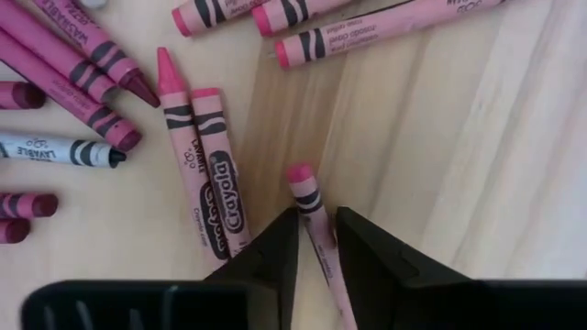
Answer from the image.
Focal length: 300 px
**Distance of the paper-wrapped shaft near <315, 228> from the gripper fingertips?**
It's 0.6 cm.

